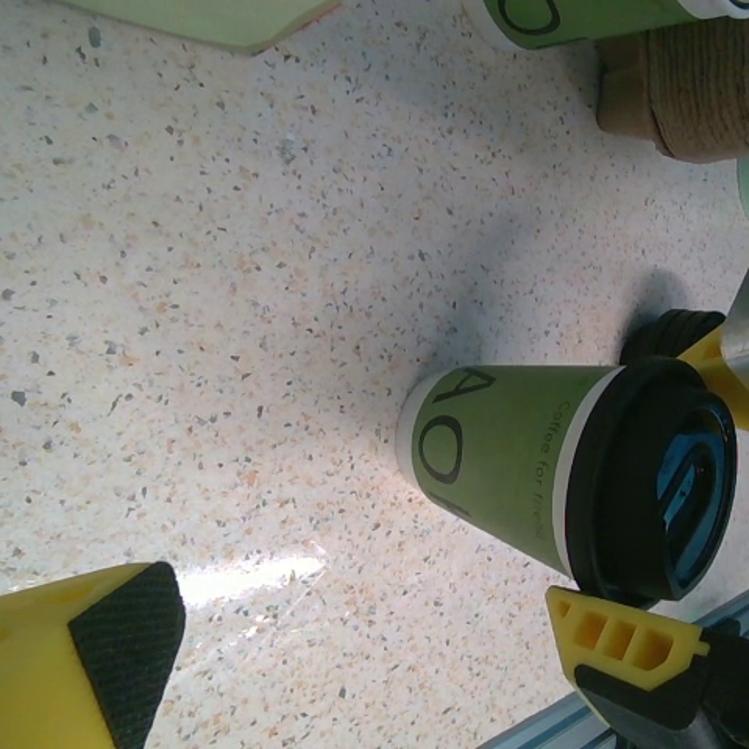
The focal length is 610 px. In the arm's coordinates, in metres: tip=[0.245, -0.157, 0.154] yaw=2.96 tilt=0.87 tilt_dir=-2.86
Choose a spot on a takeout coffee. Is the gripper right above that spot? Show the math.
Takeout coffee: at (501, 461)
Going straight down, the gripper lands at: (145, 441)
Offset right in the picture ≈ 0.093 m
Offset up in the picture ≈ -0.010 m
Picture right, in the arm's axes = (cos(yaw), sin(yaw)) = (cos(2.96), sin(2.96)) = (-0.984, 0.181)
Picture up, in the arm's axes = (-sin(yaw), cos(yaw)) = (-0.181, -0.984)
Move = offset right × picture right + offset up × picture up = 0.093 × (-0.984, 0.181) + (-0.010) × (-0.181, -0.984) = (-0.090, 0.027) m
Target = tip + move = (0.245, -0.157) + (-0.090, 0.027) = (0.155, -0.130) m
Distance to move = √((-0.090)² + 0.027²) = 0.094 m
Lined up (within 0.02 m)? 0.094 ≥ 0.02, so no
